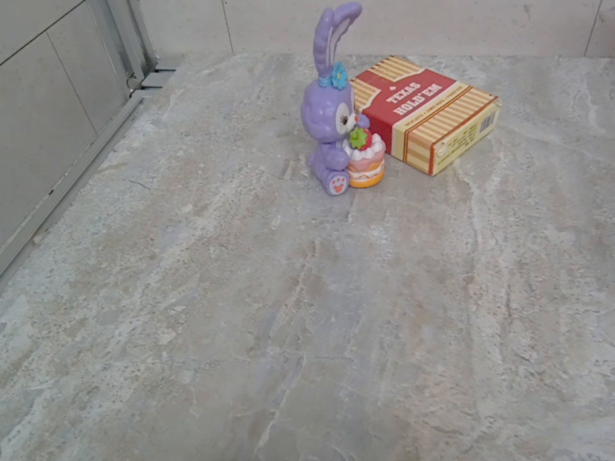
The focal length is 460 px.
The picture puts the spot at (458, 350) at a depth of 19.4 cm.
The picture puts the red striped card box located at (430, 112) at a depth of 28.4 cm.
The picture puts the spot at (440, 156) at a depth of 26.7 cm.
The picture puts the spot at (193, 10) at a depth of 44.3 cm.
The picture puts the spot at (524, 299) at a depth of 20.7 cm.
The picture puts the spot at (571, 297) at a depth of 20.5 cm.
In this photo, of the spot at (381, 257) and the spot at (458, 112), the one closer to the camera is the spot at (381, 257).
